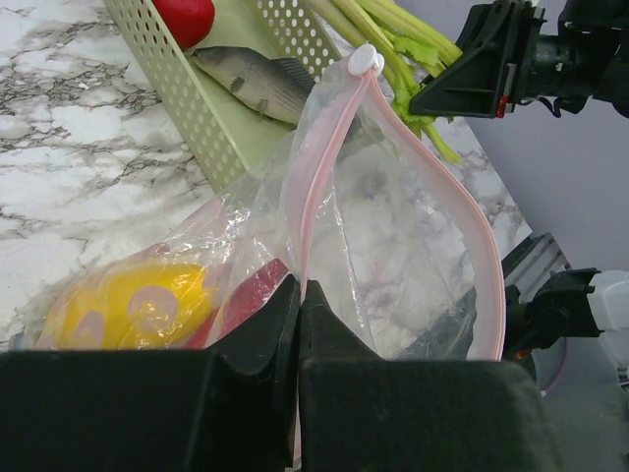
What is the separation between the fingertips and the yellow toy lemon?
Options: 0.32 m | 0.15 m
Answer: 0.15 m
